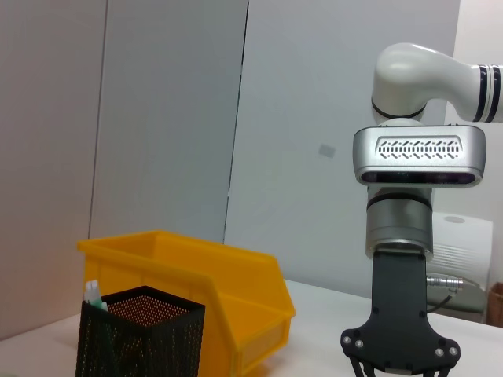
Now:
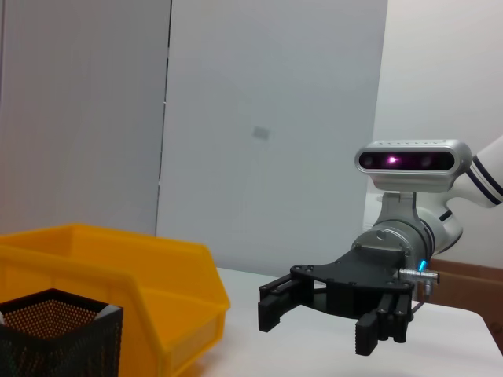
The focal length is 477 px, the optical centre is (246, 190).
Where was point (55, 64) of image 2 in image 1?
[145, 88]
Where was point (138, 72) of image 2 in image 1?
[215, 93]
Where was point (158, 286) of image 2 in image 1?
[229, 291]
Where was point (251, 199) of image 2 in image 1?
[316, 214]
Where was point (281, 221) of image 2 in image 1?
[345, 237]
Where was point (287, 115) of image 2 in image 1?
[354, 134]
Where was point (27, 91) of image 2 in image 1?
[121, 112]
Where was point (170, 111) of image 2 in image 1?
[242, 129]
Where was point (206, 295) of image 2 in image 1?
[273, 302]
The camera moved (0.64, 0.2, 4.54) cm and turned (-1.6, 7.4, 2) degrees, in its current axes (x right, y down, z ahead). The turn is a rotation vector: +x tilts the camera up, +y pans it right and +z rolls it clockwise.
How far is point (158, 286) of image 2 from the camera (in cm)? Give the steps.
In image 1: (229, 291)
Lens distortion: small
Without the rotation = (229, 291) rotated by (1.6, -7.4, -2) degrees = (170, 280)
Disparity in x = 170 - 158 = 12 px
Pixels from centre = 170 - 246 = -76 px
Depth = (focal length * move right - pixels from centre * move ahead) / disparity = (477 * 0.64 - (-76) * 4.54) / 12 = (305.28 - (-345.04)) / 12 = 650.32 / 12 = 54.2 cm
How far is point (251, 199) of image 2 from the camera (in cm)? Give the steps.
In image 1: (316, 214)
Lens distortion: small
Without the rotation = (316, 214) rotated by (1.6, -7.4, -2) degrees = (254, 199)
Disparity in x = 254 - 251 = 3 px, too small to triangulate
Estimated depth ≈ 91.2 cm
